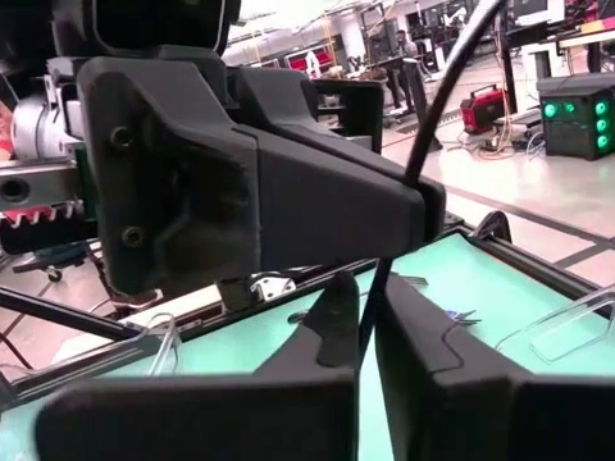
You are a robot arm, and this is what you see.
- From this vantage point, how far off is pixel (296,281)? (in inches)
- 27.0in
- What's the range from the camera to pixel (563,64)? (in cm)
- 340.9cm
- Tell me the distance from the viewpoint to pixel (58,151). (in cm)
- 15.0cm
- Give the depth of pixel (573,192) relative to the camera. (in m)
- 2.609m
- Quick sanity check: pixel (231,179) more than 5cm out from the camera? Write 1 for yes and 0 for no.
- 1
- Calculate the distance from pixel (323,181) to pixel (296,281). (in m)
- 0.607m
